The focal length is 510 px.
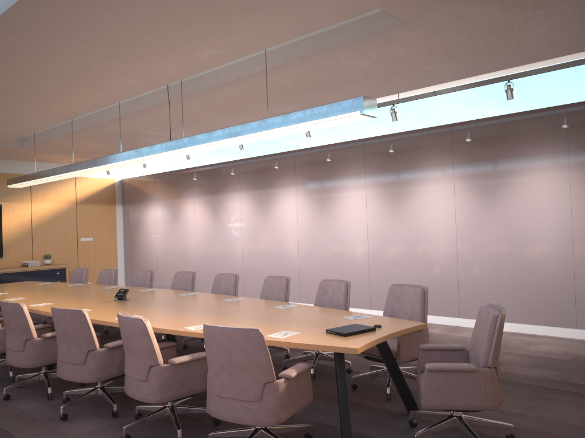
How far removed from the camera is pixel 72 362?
4.31m

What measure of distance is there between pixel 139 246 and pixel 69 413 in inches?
355

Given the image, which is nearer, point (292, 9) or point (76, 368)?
point (292, 9)

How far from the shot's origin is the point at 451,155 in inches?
299

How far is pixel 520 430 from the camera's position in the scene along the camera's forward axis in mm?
3766

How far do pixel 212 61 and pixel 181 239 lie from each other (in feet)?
25.9

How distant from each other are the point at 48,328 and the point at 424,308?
13.0 ft

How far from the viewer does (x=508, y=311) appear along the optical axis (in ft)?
23.2

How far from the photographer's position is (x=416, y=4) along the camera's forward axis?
353 centimetres

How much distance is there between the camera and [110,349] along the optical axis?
4.36 metres

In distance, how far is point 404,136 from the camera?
319 inches

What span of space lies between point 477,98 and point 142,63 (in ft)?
17.1

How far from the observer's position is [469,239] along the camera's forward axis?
7437 millimetres

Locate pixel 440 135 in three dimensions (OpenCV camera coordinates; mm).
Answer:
(2250, -1275, 7719)

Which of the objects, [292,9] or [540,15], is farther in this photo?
[540,15]

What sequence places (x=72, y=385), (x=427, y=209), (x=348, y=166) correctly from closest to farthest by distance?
(x=72, y=385), (x=427, y=209), (x=348, y=166)

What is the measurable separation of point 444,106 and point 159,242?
7725mm

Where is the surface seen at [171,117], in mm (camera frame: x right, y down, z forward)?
(-1615, -1356, 6773)

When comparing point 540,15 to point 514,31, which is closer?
point 540,15

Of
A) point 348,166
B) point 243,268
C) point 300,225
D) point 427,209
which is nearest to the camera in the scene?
point 427,209

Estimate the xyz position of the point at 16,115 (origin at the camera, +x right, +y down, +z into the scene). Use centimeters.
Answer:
(-345, -130, 633)

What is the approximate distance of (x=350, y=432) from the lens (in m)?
3.48

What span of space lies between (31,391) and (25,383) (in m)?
0.19
